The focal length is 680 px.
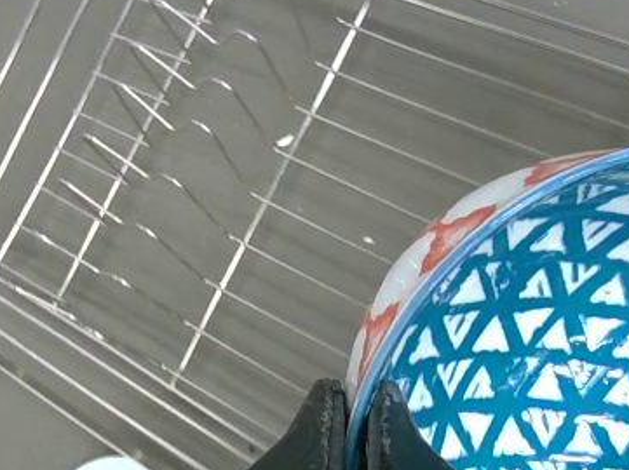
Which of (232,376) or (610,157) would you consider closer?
(610,157)

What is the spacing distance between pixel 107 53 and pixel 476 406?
1.428 ft

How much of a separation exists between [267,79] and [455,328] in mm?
340

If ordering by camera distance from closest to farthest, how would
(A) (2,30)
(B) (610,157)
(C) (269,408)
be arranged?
(B) (610,157) → (C) (269,408) → (A) (2,30)

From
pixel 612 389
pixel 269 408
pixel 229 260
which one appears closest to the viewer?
pixel 612 389

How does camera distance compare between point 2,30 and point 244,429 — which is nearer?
point 244,429

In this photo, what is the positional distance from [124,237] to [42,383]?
12.0 cm

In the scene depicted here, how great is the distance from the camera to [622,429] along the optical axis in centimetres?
17.3

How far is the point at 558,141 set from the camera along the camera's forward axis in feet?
1.297

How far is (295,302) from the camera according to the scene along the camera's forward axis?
431 mm

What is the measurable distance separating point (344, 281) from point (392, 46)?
0.154 meters

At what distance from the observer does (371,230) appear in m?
0.424

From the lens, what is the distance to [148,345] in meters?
0.462

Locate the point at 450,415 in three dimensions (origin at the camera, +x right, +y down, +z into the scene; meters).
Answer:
(0.035, 0.047, 0.170)

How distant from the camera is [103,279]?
486 millimetres

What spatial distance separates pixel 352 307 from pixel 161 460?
163 millimetres

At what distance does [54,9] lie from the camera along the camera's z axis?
554 millimetres

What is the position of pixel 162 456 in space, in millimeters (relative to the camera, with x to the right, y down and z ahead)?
(-99, 146, 439)

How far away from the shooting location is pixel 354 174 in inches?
17.18

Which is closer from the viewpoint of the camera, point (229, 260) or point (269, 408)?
point (269, 408)

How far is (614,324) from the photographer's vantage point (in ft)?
0.567

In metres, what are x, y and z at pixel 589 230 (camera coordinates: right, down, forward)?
(0.066, -0.001, 0.161)

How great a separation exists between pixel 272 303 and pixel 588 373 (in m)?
0.279
